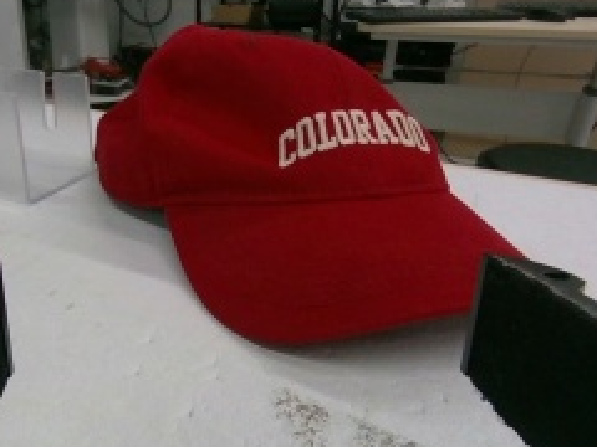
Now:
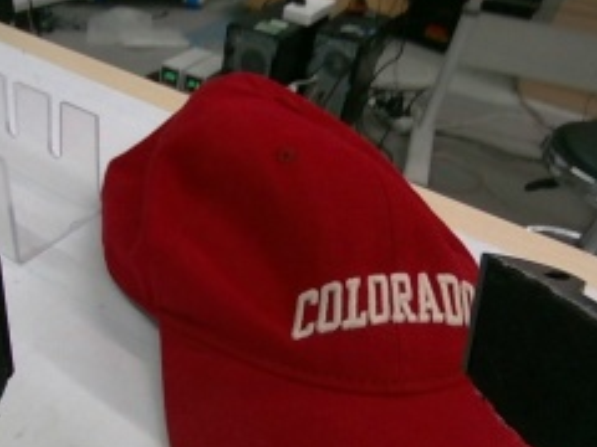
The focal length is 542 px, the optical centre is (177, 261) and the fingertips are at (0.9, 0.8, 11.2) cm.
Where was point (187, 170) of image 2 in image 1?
[172, 74]
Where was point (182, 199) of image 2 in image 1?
[170, 99]
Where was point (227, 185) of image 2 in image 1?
[206, 74]
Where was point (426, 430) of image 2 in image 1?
[405, 216]
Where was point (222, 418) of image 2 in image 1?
[232, 243]
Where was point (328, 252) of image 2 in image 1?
[296, 98]
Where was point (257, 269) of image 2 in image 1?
[241, 129]
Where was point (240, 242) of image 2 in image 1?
[223, 114]
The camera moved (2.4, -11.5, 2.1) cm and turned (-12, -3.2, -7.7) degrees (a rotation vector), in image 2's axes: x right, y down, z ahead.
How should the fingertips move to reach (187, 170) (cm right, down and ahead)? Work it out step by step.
In image 1: (172, 74)
Lens distortion: small
Without the rotation = (172, 74) rotated by (12, 3.2, 7.7) degrees = (239, -62)
Parallax in y = -62 - 170 = -232 px
Pixels from centre = -62 - 261 = -323 px
Depth = (focal length * move down - pixels from centre * move ahead) / parallax = (542 * (-11.5) - (-323) * 2.1) / (-232) = (-6233 - (-678.3)) / (-232) = -5554.7 / (-232) = 23.9 cm
Right of the camera = (x - centre x) * depth / focal length = (187 - 177) * 23.9 / 542 = 0.4 cm
Down from the camera = (y - centre y) * depth / focal length = (170 - 261) * 23.9 / 542 = -4.0 cm
From the fingertips = (right, down, depth) - fingertips = (0.4, -4.0, 23.9) - (0.9, 0.8, 11.2) = (-0.5, -4.8, 12.7) cm
Is that point where the fingertips would close? no
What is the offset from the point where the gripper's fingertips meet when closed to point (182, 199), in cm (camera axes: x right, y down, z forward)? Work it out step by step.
In image 1: (170, 99)
Lens distortion: small
Without the rotation = (170, 99) rotated by (12, 3.2, 7.7) degrees = (233, -32)
Parallax in y = -32 - 199 = -231 px
Pixels from centre = -32 - 261 = -293 px
Depth = (focal length * move down - pixels from centre * move ahead) / parallax = (542 * (-11.5) - (-293) * 2.1) / (-231) = (-6233 - (-615.3)) / (-231) = -5617.7 / (-231) = 24.3 cm
Right of the camera = (x - centre x) * depth / focal length = (182 - 177) * 24.3 / 542 = 0.2 cm
Down from the camera = (y - centre y) * depth / focal length = (199 - 261) * 24.3 / 542 = -2.8 cm
From the fingertips = (right, down, depth) - fingertips = (0.2, -2.8, 24.3) - (0.9, 0.8, 11.2) = (-0.7, -3.6, 13.1) cm
Is that point where the fingertips would close? no
